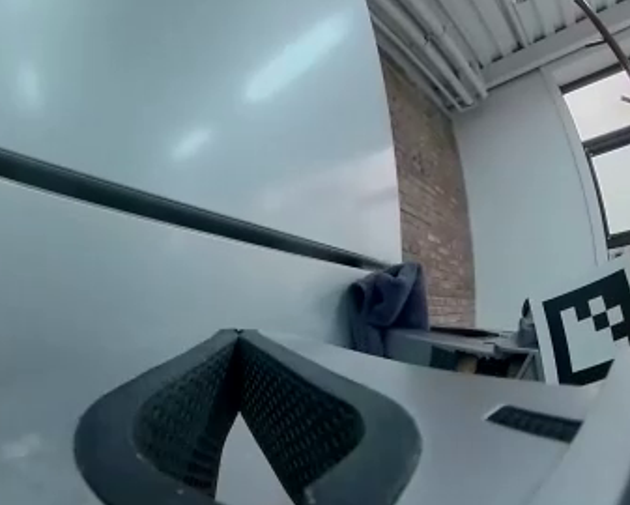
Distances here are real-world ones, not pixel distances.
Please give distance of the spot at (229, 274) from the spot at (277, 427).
0.098 m
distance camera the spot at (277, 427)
0.090 m
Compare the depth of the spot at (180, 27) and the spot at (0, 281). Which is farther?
the spot at (180, 27)
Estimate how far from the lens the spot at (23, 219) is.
0.084 m
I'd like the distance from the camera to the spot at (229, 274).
0.167 m
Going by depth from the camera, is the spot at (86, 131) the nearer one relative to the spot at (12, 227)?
no
